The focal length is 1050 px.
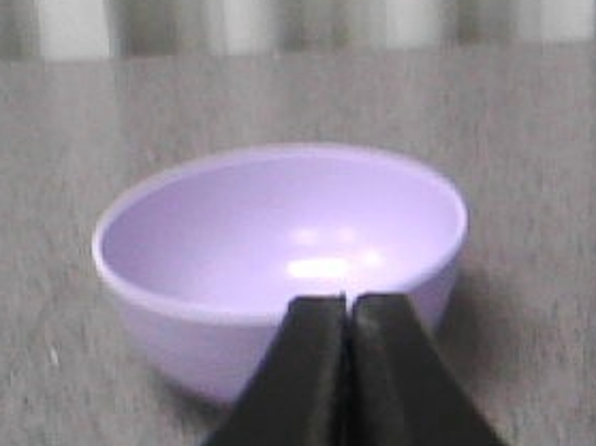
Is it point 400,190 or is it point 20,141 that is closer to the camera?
point 400,190

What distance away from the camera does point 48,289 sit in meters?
0.472

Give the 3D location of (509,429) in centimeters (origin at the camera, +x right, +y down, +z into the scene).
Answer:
(7.0, 6.8, 36.0)

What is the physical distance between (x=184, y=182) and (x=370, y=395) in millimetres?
336

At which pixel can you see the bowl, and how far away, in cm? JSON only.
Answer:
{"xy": [276, 235], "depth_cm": 43.6}

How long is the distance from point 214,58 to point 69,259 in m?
0.314

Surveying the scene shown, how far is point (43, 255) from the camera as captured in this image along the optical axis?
0.503 m

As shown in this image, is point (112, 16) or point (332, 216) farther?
point (112, 16)

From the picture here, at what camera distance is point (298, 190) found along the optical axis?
43.6cm

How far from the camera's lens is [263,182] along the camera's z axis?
43.6 cm

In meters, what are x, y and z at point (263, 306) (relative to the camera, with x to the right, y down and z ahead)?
(-0.013, 0.032, 0.424)

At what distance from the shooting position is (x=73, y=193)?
1.865 feet

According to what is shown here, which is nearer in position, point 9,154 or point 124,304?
point 124,304

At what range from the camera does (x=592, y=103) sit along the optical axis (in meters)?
0.636

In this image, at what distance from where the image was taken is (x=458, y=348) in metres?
0.405

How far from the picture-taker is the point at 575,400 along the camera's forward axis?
1.220ft

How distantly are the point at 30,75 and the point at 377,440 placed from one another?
71.7 cm

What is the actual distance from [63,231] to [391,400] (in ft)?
1.472
